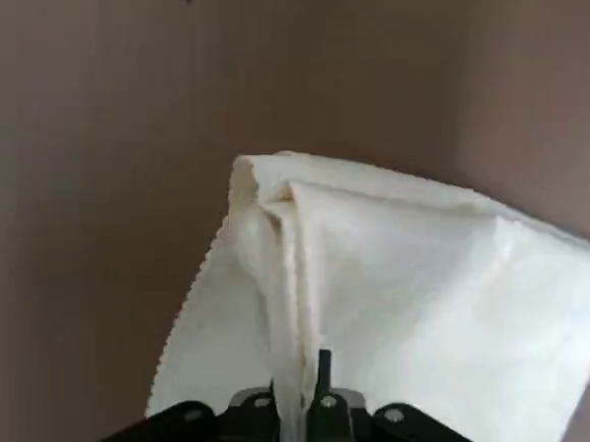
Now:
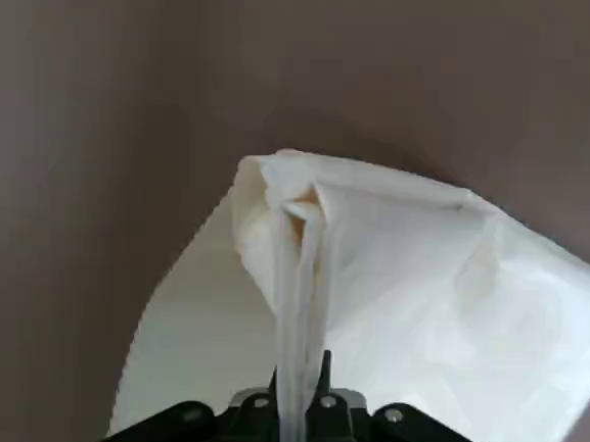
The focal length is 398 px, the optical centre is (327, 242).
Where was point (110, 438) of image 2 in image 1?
on the gripper
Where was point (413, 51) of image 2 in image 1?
[507, 120]
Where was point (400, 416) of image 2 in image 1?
on the gripper
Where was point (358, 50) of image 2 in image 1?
[462, 129]
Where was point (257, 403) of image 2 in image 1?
on the gripper
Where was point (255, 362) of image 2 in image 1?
out of view
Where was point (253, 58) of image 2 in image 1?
[371, 156]
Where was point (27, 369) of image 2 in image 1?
out of view
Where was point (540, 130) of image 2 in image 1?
out of view
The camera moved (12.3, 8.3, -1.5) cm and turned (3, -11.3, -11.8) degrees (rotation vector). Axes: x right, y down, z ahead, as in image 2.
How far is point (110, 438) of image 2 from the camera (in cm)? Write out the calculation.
In image 1: it moves with the camera, so can't triangulate
Depth ≈ 9.4 cm
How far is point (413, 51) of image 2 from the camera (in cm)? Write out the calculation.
In image 1: (507, 120)
Lens distortion: small
With the camera's turn undone = (507, 120) rotated by (-3, 11.3, 11.8) degrees = (631, 181)
Disparity in x = 631 - 413 = 218 px
Pixels from centre = 631 - 327 = 304 px
Depth = (focal length · move right - pixels from centre · move ahead) / disparity = (398 · 12.3 - 304 · (-1.5)) / 218 = (4895.4 - (-456)) / 218 = 5351.4 / 218 = 24.5 cm
